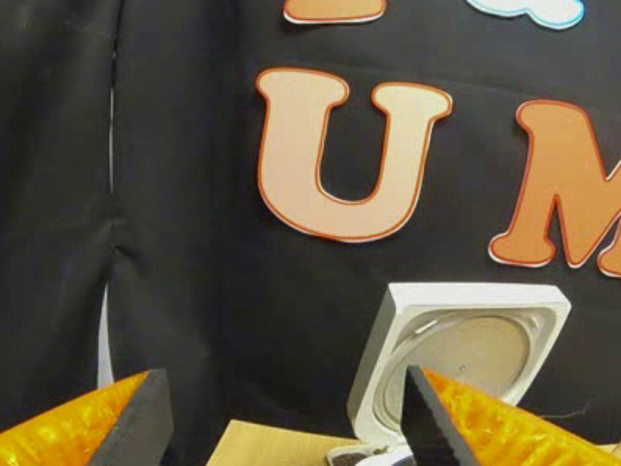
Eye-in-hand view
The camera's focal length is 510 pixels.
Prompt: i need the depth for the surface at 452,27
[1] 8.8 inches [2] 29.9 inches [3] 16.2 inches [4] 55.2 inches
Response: 2

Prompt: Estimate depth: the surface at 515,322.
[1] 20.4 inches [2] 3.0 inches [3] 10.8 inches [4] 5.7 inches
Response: 1

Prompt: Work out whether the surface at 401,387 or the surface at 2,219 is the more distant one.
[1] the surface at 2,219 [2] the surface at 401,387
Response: 1

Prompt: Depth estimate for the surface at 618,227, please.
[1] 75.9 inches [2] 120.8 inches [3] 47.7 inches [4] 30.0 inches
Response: 4

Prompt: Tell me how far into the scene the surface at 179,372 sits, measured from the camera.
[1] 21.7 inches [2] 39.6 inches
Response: 2

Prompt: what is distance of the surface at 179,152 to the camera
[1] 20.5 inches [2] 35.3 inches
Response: 2

